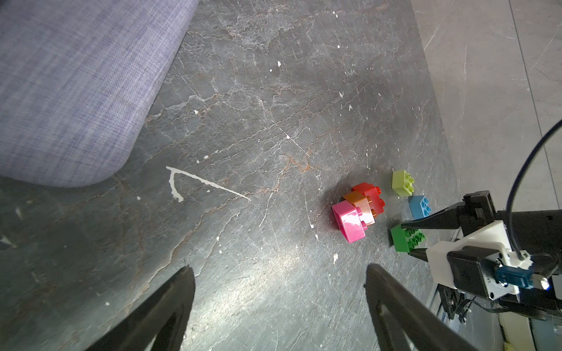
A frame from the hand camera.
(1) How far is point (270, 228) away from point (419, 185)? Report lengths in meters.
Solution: I'd say 0.386 m.
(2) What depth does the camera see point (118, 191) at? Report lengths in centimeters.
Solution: That's 12.0 cm.
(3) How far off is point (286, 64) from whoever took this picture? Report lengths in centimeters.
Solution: I'd say 22.4 cm.
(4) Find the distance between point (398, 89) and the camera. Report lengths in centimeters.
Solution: Somewhere near 41.9 cm.
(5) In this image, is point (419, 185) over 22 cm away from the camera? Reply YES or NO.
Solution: YES
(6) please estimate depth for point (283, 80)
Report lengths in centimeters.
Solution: 21.7 cm, roughly.
